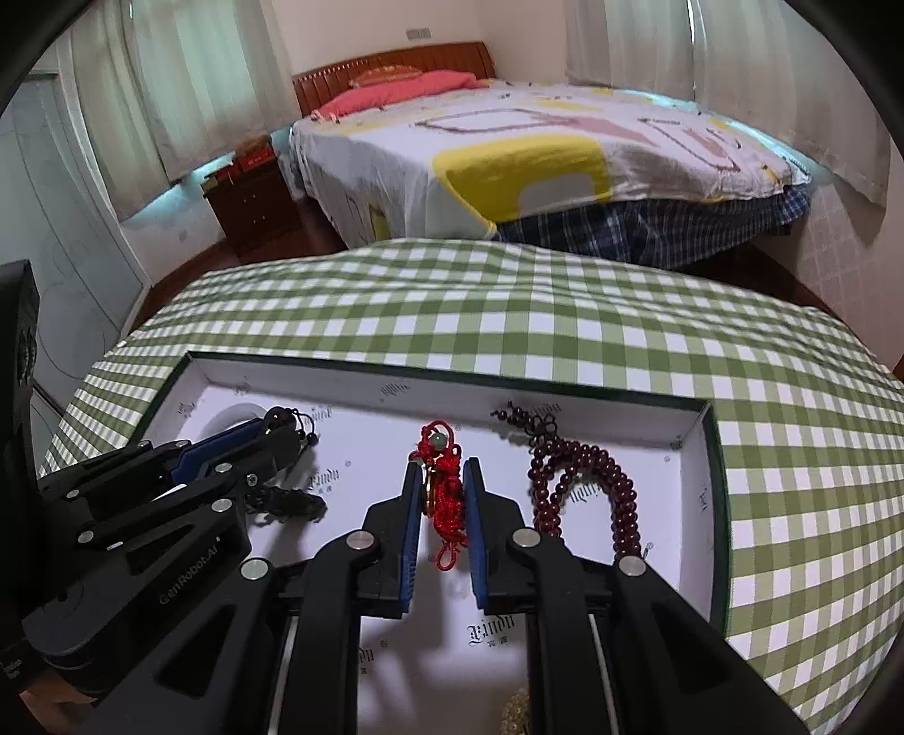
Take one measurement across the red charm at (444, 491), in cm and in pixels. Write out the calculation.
Actual span ≈ 4.7 cm
Edges: (428, 424), (458, 548)
Span in pixels = √((458 − 428)² + (548 − 424)²) = 128 px
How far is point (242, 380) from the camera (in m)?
0.21
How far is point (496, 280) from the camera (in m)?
0.27
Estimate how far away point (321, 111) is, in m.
1.39
